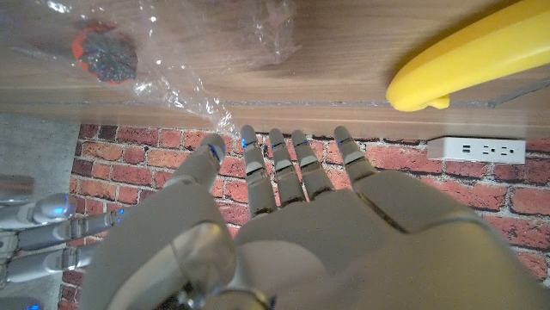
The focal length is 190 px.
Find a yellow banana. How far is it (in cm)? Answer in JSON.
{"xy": [465, 56], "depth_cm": 12.1}
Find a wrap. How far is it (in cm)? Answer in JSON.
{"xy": [202, 59], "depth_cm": 19.9}
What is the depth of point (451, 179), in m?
0.486
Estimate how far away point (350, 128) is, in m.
0.442
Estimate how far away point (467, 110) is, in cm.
27.3
